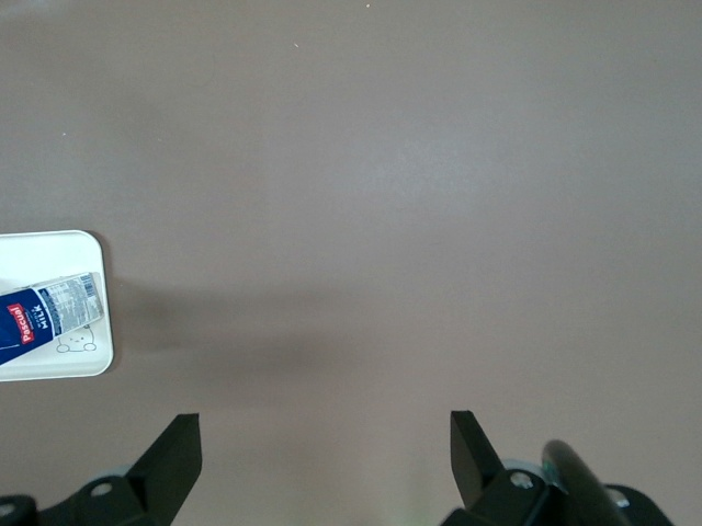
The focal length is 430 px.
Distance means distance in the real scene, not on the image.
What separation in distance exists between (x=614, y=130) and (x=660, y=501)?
587mm

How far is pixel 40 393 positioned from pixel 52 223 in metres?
0.265

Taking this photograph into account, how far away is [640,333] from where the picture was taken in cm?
64.4

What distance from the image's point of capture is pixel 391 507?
0.672m

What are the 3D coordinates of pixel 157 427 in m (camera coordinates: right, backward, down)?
(-0.305, -0.654, 0.254)

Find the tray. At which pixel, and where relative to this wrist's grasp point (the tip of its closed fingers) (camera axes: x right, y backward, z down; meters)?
(66, 362), offset (-0.421, -0.468, 0.087)

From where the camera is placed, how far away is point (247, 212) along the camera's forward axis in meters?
0.621

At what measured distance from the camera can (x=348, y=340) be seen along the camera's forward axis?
2.105ft

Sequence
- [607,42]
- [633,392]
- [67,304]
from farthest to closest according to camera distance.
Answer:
1. [633,392]
2. [607,42]
3. [67,304]

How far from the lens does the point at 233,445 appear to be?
658 millimetres

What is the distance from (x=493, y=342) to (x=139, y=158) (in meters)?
0.590

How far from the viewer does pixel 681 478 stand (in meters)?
0.669

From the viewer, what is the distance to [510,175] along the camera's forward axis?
0.618m

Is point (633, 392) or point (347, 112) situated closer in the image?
point (347, 112)

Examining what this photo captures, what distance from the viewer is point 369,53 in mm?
599

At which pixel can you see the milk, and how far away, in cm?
(49, 312), 51.9 cm

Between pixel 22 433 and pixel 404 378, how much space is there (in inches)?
23.52

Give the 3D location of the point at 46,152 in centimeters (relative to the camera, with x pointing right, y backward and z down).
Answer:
(-44.5, -60.9, -16.2)

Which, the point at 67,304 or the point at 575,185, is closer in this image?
the point at 67,304
